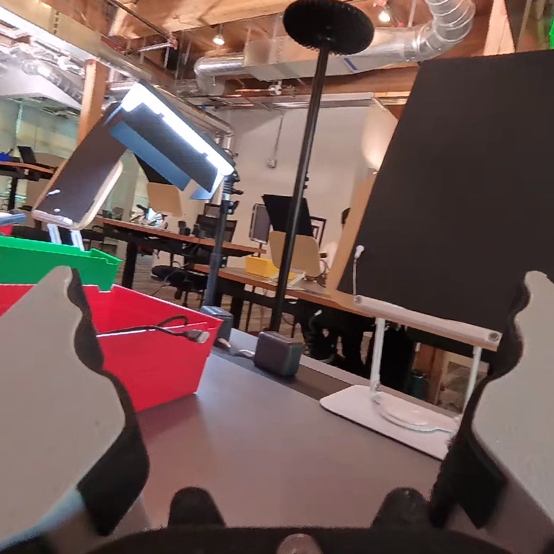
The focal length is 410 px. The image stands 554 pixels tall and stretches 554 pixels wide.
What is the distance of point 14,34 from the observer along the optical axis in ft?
16.878

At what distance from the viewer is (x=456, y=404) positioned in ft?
9.796

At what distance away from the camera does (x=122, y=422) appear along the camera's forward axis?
7.3 centimetres

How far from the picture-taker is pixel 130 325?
2.047 feet

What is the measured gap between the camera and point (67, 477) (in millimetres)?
64

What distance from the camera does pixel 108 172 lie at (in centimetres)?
118.5

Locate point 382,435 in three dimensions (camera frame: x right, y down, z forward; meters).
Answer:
(0.141, 0.210, 0.537)

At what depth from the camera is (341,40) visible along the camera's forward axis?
1827mm

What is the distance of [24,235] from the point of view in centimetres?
345.8

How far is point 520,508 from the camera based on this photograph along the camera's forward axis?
2.31 inches
